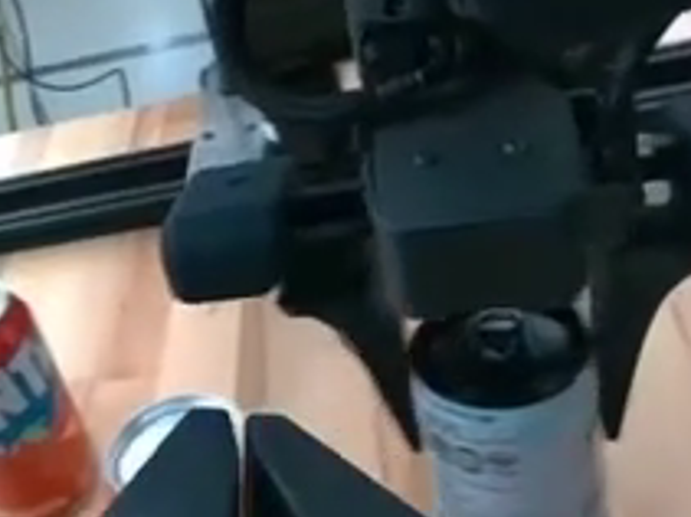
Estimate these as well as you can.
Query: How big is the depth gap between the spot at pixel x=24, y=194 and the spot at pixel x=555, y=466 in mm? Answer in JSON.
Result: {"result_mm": 427}
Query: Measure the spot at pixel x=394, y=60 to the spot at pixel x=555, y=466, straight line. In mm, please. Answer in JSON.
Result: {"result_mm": 135}
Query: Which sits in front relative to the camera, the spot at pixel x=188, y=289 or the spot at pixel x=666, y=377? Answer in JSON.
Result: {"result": "spot at pixel x=188, y=289"}
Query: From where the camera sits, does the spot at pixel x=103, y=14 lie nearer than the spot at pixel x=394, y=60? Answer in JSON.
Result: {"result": false}
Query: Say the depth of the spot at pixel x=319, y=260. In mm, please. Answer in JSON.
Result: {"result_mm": 322}
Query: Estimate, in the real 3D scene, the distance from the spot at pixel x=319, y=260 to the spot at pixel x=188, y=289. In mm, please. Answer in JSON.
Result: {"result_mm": 40}
